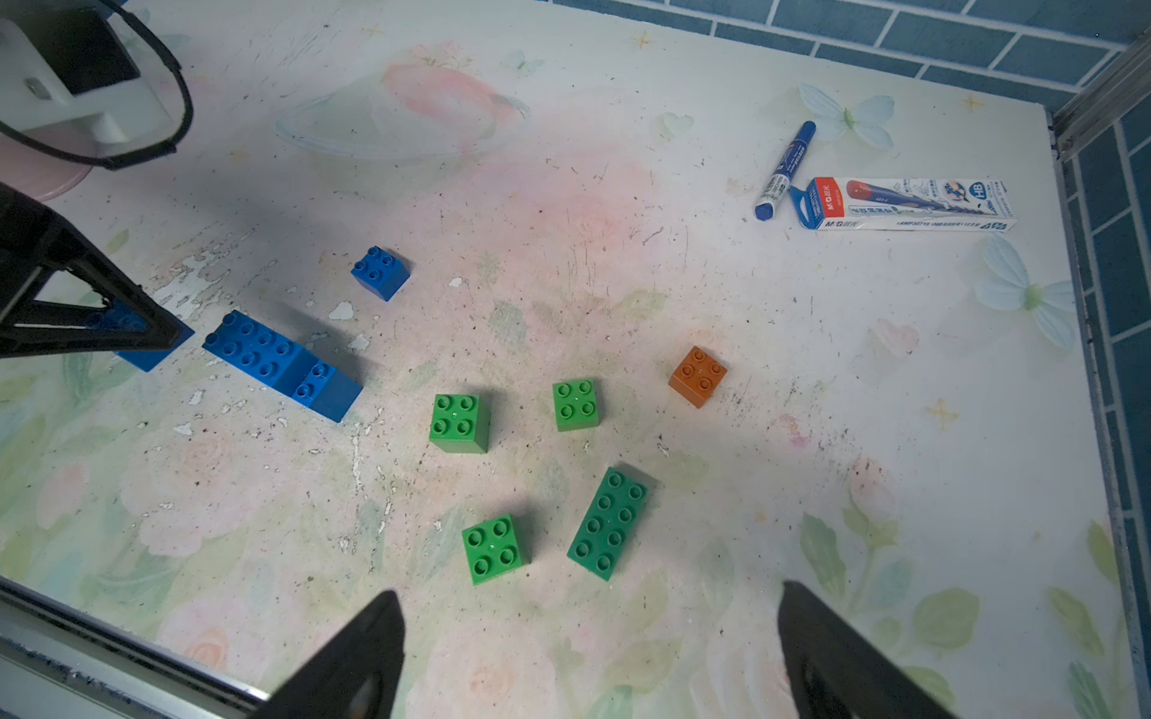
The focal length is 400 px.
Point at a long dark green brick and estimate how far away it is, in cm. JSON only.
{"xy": [609, 524], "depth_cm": 27.4}
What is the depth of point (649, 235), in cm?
38.3
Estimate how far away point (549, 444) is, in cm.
31.4
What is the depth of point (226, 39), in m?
0.49
